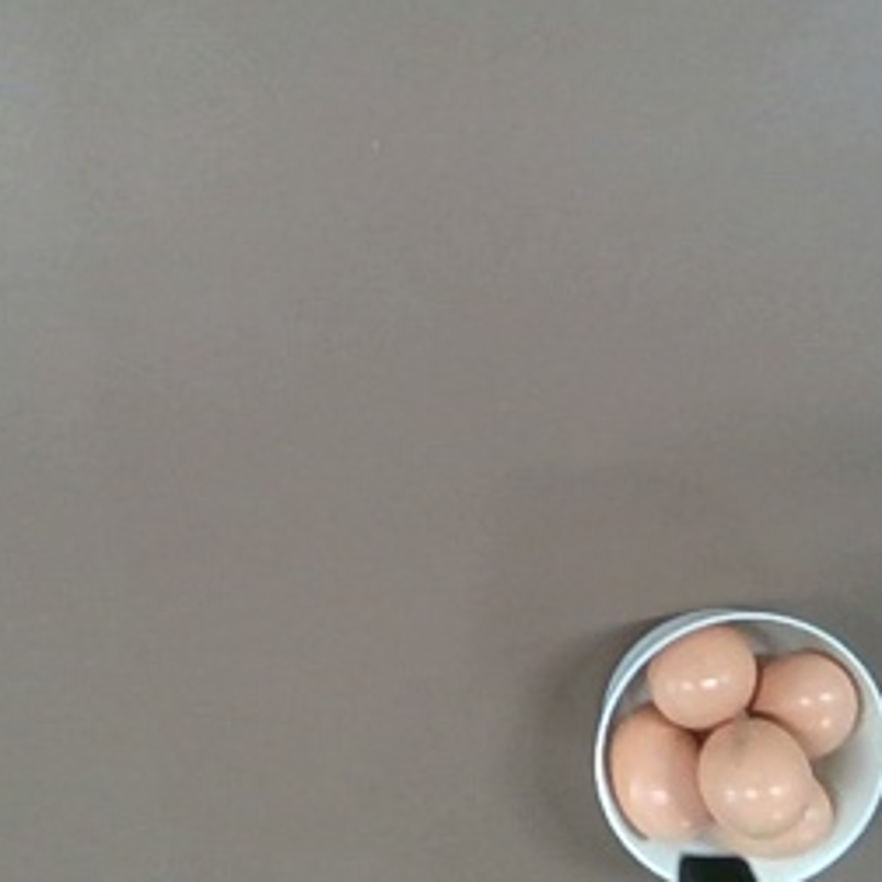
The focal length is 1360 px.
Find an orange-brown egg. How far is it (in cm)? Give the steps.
Pixel: (656, 754)
Edges: (644, 708), (666, 839)
Size in the image = √((666 - 644)² + (839 - 708)²) = 133 px
Actual size ≈ 5.1 cm
Distance = focal length · actual size / size in the image = 1360 · 5.1 / 133 = 52.2 cm
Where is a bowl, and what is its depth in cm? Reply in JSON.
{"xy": [855, 771], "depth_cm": 53.6}
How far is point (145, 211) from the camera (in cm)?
54.6
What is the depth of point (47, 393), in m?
0.555
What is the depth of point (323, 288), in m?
0.551
